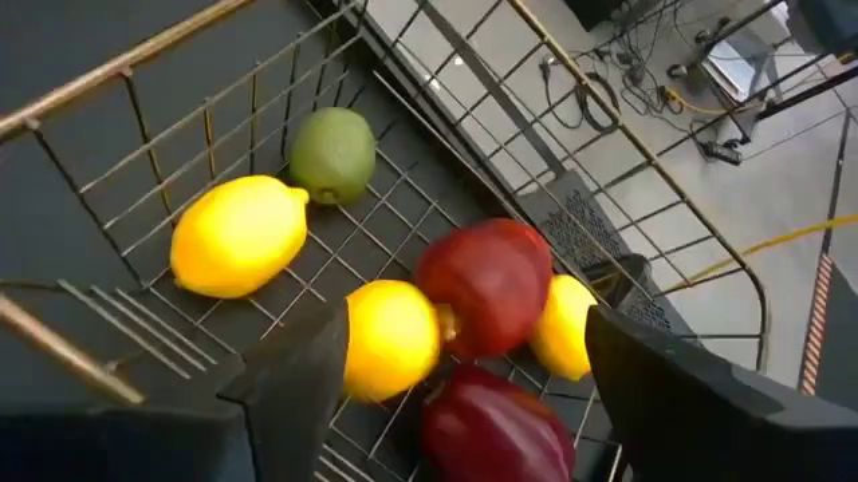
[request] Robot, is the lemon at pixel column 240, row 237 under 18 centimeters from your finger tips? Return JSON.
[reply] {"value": true}
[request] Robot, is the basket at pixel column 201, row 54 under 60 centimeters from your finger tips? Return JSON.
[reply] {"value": true}
